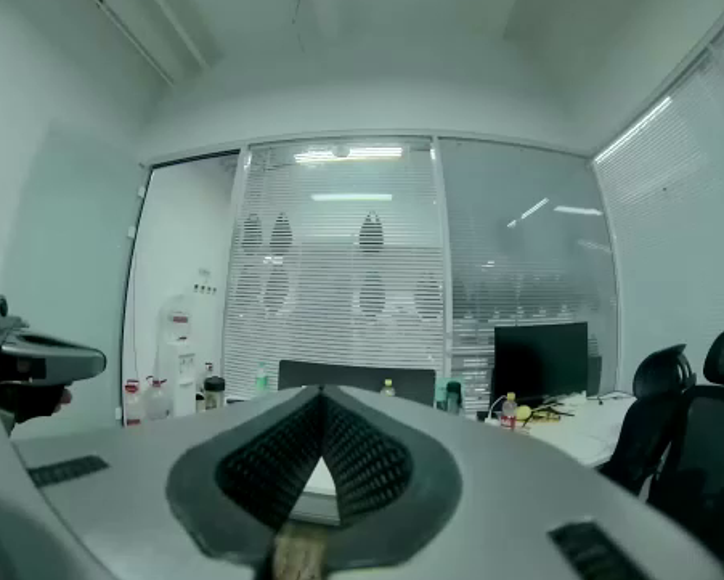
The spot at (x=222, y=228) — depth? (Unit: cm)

Looks like 137.3 centimetres.

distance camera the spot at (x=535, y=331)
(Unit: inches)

The spot at (x=535, y=331) sits about 42.8 inches away.

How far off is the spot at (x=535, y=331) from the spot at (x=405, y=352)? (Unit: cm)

I get 65.4 centimetres.

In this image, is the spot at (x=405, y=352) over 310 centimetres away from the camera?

No

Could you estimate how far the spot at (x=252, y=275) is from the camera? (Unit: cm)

Roughly 130.4 centimetres.

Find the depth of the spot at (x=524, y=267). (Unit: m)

I'd estimate 1.273 metres.

